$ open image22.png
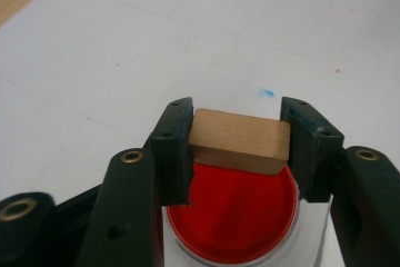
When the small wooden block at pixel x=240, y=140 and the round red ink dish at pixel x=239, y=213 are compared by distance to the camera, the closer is the small wooden block.
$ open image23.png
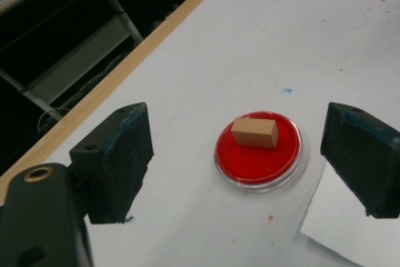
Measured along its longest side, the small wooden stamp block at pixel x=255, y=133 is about 1.6 inches.
